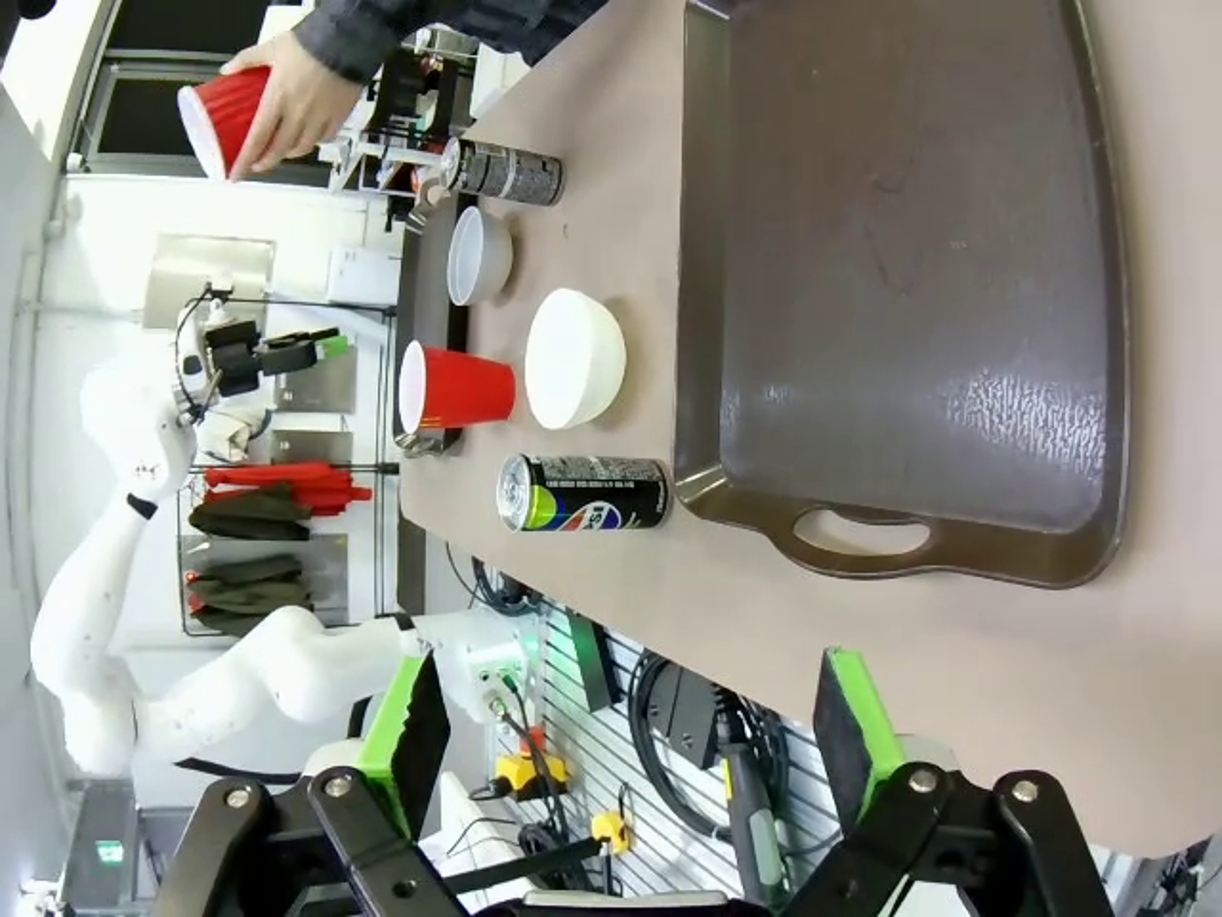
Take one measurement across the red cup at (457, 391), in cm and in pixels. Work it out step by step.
Physical size ≈ 7.9 cm
Edge pixels: (457, 352), (457, 426)
Size in the image = 426 - 352 = 74 px
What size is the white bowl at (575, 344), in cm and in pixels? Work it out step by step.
Physical size ≈ 10.4 cm
Edge pixels: (575, 291), (575, 425)
Size in the image = 425 - 291 = 134 px
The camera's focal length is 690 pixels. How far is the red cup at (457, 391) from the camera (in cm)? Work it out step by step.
Depth = focal length * physical size / size in the image = 690 * 7.9 / 74 = 73.7 cm
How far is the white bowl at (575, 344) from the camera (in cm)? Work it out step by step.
Depth = focal length * physical size / size in the image = 690 * 10.4 / 134 = 53.6 cm
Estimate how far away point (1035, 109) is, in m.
0.246
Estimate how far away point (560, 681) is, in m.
0.963
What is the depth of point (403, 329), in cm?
113.9
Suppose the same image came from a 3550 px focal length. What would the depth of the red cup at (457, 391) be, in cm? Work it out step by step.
Depth = focal length * physical size / size in the image = 3550 * 7.9 / 74 = 379.0 cm
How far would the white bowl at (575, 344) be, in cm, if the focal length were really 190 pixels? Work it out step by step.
Depth = focal length * physical size / size in the image = 190 * 10.4 / 134 = 14.7 cm
